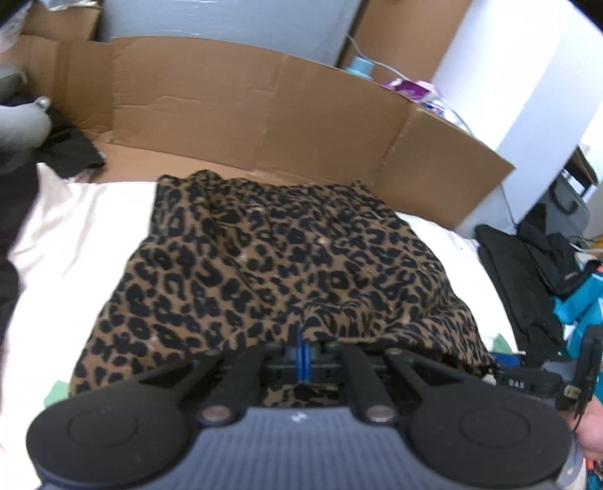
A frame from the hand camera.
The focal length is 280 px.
depth of the white bedding at (68, 241)
Report lengths in cm. Round it. Answer in a sentence.

Looking through the camera, the white bedding at (68, 241) is about 25 centimetres away.

depth of the leopard-print skirt at (279, 264)
Report lengths in cm. Round it. Answer in a sentence.

Looking through the camera, the leopard-print skirt at (279, 264) is about 33 centimetres away.

depth of the spot at (200, 113)
Report lengths in cm. Round it. Answer in a sentence.

Looking through the camera, the spot at (200, 113) is about 41 centimetres away.

